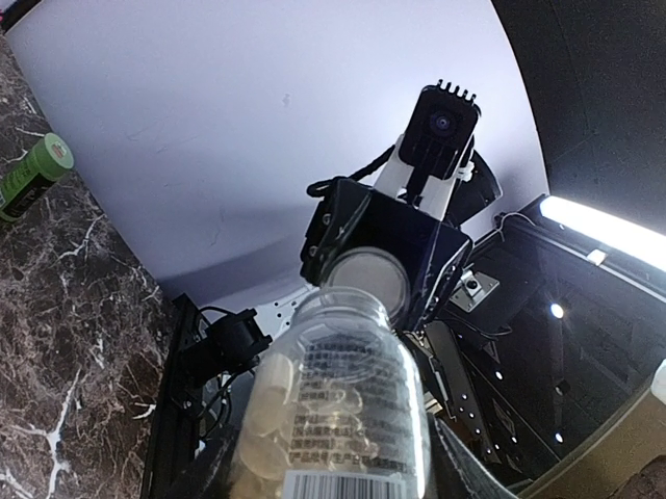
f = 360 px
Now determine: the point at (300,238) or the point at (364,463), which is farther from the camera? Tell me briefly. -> The farther one is the point at (300,238).
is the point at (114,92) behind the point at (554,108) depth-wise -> Nope
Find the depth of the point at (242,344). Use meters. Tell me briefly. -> Around 0.495 m.
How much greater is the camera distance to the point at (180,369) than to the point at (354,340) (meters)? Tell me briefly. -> 0.416 m.
